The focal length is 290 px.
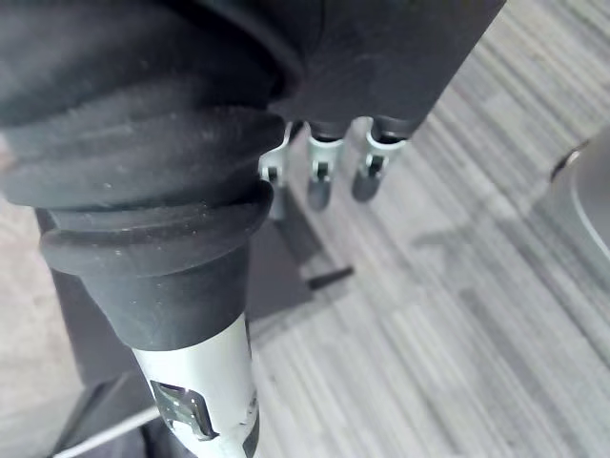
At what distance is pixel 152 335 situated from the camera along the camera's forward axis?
0.232 ft

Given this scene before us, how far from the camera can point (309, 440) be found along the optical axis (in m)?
1.017

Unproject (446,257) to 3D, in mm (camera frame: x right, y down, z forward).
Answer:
(354, 39, 685)

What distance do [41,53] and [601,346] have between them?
793mm

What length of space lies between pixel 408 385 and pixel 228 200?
86.9 centimetres

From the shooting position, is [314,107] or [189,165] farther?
[314,107]

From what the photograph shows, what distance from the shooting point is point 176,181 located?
50 mm

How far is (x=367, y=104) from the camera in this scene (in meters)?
0.089

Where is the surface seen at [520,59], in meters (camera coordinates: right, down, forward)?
(0.445, -0.361, 0.567)

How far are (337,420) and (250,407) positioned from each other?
98.8 cm

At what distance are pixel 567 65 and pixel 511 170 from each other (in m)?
0.203

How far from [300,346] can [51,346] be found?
0.785m

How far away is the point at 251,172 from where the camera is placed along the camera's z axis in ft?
0.203

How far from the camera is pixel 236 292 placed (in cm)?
7.6

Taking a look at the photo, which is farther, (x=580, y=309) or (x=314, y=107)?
(x=580, y=309)

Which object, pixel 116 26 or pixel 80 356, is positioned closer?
pixel 116 26

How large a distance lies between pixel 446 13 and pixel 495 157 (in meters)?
0.668

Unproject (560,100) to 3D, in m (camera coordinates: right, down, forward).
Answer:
(0.493, -0.262, 0.531)

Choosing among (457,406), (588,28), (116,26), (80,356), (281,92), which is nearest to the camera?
(116,26)

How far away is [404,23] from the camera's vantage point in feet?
0.224

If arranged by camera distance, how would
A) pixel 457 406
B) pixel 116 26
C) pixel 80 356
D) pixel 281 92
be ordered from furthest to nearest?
1. pixel 457 406
2. pixel 80 356
3. pixel 281 92
4. pixel 116 26

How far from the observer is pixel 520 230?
0.586 metres

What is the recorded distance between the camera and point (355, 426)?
2.911ft
